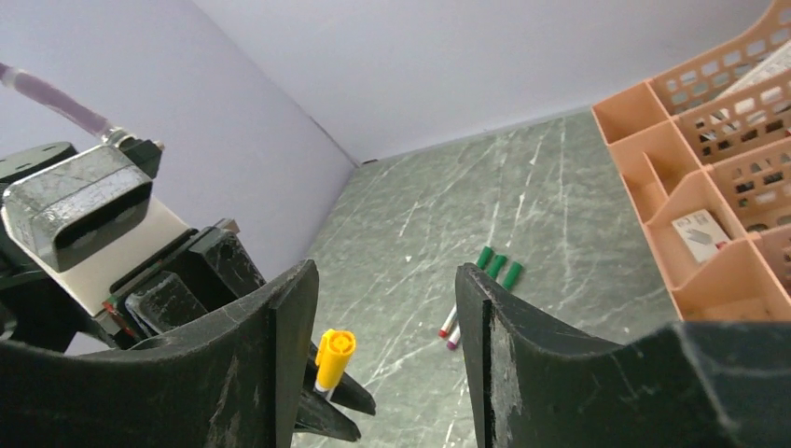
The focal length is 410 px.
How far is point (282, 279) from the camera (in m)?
0.12
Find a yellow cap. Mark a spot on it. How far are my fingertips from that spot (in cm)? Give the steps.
Where the fingertips would meet: at (387, 273), depth ≈ 14.9 cm
Yellow cap: at (339, 344), depth ≈ 17.3 cm
Ahead = object depth - fingertip depth = 17.3 - 14.9 = 2.4 cm
Right of the fingertips ≈ -2.2 cm
Down from the fingertips ≈ 3.4 cm
Total distance = √(ahead² + right² + down²) = √(2.4² + (-2.2)² + 3.4²) = 4.7 cm
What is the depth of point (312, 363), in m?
0.20
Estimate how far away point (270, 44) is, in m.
0.81
